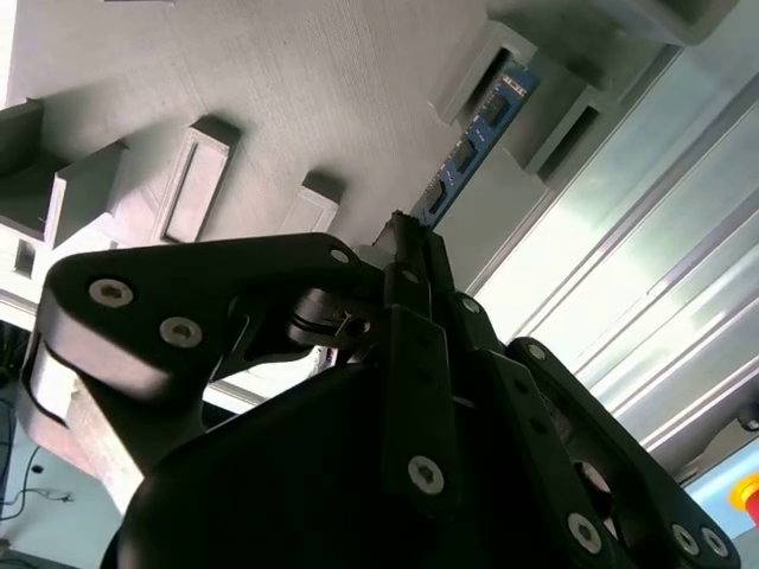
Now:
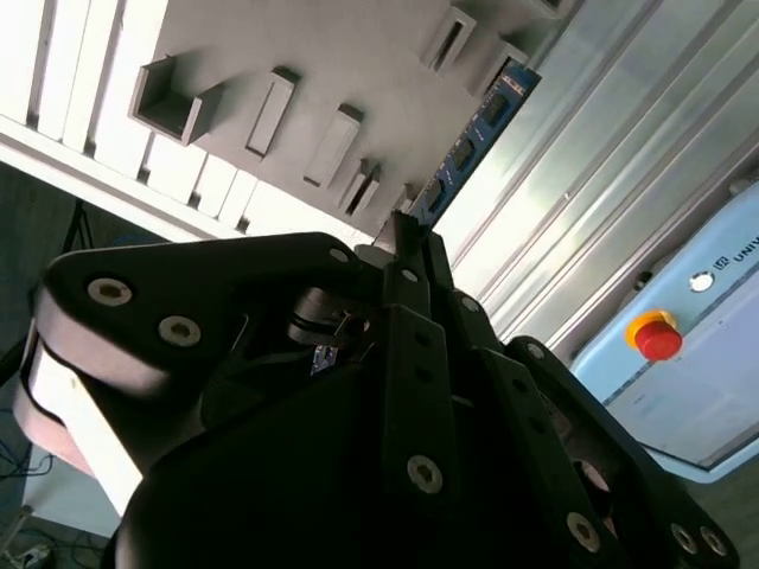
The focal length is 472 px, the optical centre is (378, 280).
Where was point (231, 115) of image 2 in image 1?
[137, 190]
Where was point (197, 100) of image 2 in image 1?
[59, 179]
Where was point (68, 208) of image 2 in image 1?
hidden
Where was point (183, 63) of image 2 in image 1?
[55, 109]
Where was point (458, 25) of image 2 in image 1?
[503, 53]
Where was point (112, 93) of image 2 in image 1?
out of view
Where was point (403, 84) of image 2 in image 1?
[408, 143]
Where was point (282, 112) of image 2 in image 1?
[216, 185]
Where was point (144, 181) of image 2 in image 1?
[27, 271]
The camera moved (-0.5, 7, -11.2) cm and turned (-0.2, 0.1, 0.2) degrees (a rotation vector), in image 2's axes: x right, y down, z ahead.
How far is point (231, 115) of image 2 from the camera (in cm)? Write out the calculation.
In image 1: (137, 190)
Lens distortion: small
With the camera's turn undone = (137, 190) rotated by (0.2, -0.1, -0.2) degrees = (135, 189)
Parallax in x = 135 - 231 = -96 px
Pixels from centre = 135 - 378 = -243 px
Depth = (focal length · move right - pixels from centre · move ahead) / parallax = (472 · (-0.5) - (-243) · (-11.2)) / (-96) = (-236 - 2721.6) / (-96) = -2957.6 / (-96) = 30.8 cm
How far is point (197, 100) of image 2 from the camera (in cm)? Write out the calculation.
In image 1: (59, 179)
Lens distortion: small
With the camera's turn undone = (59, 179) rotated by (0.2, -0.1, -0.2) degrees = (57, 178)
Parallax in x = 57 - 197 = -140 px
Pixels from centre = 57 - 378 = -321 px
Depth = (focal length · move right - pixels from centre · move ahead) / parallax = (472 · (-0.5) - (-321) · (-11.2)) / (-140) = (-236 - 3595.2) / (-140) = -3831.2 / (-140) = 27.4 cm
